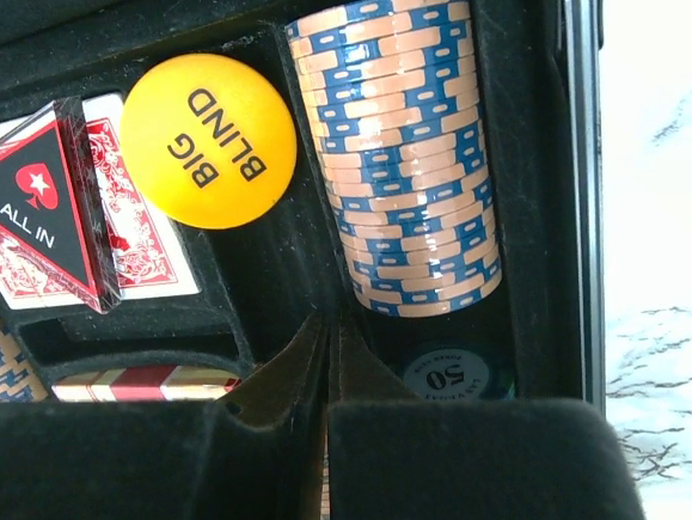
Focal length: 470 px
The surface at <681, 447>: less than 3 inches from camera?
no
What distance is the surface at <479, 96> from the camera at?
3.9 inches
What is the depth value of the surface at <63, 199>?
5.6 inches
